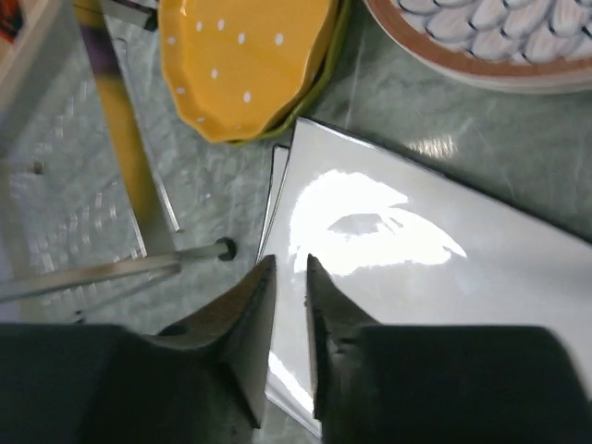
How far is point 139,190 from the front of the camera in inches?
12.23

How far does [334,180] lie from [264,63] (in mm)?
106

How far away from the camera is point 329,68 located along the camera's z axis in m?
0.248

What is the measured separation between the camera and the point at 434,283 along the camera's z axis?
222 millimetres

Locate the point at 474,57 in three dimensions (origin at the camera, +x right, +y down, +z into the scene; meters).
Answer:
(0.085, -0.081, 0.180)

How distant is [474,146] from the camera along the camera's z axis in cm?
21.9

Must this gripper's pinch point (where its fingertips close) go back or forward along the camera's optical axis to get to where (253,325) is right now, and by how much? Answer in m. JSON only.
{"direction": "back", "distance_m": 0.063}

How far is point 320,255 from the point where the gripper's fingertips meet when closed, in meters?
0.118

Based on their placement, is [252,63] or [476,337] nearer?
[476,337]

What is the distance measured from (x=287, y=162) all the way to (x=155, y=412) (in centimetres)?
23.2

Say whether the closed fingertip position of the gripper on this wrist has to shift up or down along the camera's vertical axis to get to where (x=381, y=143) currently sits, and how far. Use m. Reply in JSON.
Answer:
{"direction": "up", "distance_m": 0.072}

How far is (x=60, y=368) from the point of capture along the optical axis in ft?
0.105

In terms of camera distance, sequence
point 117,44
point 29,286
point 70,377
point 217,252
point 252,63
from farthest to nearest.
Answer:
point 117,44 → point 217,252 → point 252,63 → point 29,286 → point 70,377

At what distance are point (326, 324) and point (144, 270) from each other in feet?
0.779

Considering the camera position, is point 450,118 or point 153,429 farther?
point 450,118

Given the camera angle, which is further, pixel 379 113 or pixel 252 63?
pixel 252 63

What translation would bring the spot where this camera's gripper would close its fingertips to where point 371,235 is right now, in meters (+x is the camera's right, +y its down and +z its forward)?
(0.050, -0.008, 0.092)

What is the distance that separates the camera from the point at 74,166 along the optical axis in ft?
1.736

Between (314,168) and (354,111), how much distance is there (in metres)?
0.052

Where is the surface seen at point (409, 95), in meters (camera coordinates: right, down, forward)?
(0.070, -0.082, 0.238)

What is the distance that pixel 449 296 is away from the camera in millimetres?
218

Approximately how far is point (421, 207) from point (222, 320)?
166mm

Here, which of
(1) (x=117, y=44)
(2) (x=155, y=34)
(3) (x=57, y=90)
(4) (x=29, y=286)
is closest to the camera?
(4) (x=29, y=286)

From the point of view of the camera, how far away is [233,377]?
64 millimetres

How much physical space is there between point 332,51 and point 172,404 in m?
0.242

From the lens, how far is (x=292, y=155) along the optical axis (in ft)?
0.848

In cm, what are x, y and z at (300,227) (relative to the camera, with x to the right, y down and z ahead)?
(-0.2, 0.5, 27.1)
